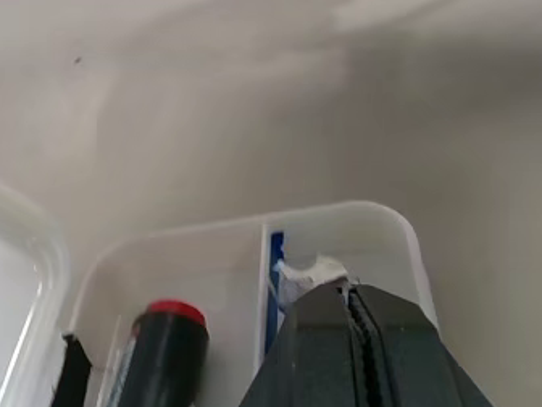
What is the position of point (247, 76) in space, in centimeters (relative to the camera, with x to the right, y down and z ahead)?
(-1.0, -5.6, 28.9)

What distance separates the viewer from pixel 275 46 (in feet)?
0.992

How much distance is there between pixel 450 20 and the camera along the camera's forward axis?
28.6 centimetres

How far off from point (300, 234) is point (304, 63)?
120mm

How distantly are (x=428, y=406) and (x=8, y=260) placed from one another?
15.0 centimetres

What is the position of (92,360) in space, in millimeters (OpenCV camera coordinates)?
(-51, 45, 181)

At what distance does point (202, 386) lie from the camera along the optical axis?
0.171 meters

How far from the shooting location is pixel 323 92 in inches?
10.48

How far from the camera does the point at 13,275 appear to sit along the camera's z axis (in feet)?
0.597

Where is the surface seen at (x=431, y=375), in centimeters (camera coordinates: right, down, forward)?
(1.7, 1.9, 6.7)

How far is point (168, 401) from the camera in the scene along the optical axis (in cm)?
15.4

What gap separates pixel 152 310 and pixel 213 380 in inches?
0.99

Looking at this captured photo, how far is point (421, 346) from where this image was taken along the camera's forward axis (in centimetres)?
7.2

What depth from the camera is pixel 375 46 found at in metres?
0.283

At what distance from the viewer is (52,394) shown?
0.166m
